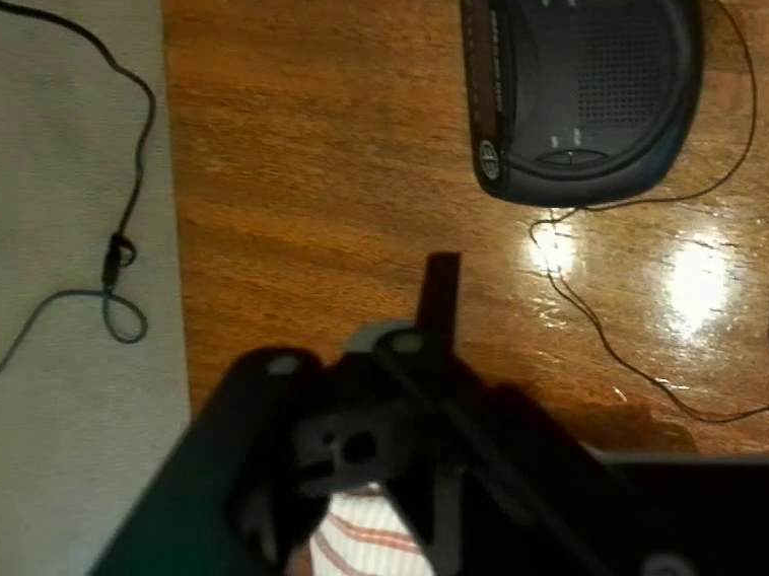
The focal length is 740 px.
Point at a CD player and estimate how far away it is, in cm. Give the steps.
Position in the image: (584, 50)
Edge pixels: (464, 57), (702, 39)
Size in the image = √((702 − 464)² + (57 − 39)²) = 239 px
True size ≈ 10.0 cm
Depth = focal length × true size / size in the image = 740 × 10.0 / 239 = 31.0 cm
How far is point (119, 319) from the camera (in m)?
1.487
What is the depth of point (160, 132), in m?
1.311
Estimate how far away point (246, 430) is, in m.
0.098
